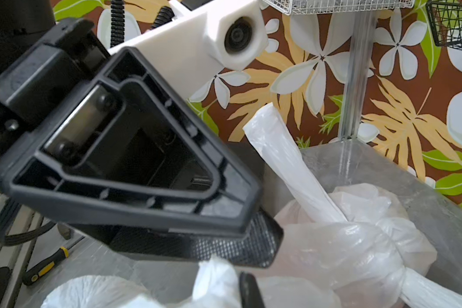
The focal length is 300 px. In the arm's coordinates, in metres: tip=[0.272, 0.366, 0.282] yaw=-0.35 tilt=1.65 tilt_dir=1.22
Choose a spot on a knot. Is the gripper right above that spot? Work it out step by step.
Knot: at (386, 247)
Spot straight below the gripper: (237, 291)
Error right in the image: about 0.127 m
Error up in the image: about 0.128 m
Image right, in the arm's axes = (cos(yaw), sin(yaw)) = (cos(-0.35), sin(-0.35)) = (0.939, -0.343)
Image up, in the arm's axes = (-sin(yaw), cos(yaw)) = (0.343, 0.939)
Move = error right * image right + error up * image up = 0.127 * (0.939, -0.343) + 0.128 * (0.343, 0.939) = (0.163, 0.077) m
New position = tip + move = (0.272, 0.366) + (0.163, 0.077) = (0.435, 0.443) m
Distance to move = sqrt(0.163^2 + 0.077^2) = 0.180 m
Lined up (within 0.02 m)? 0.180 >= 0.02, so no
